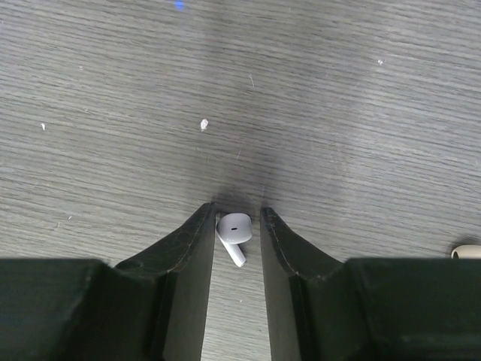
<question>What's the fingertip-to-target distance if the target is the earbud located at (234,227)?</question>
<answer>7 mm</answer>
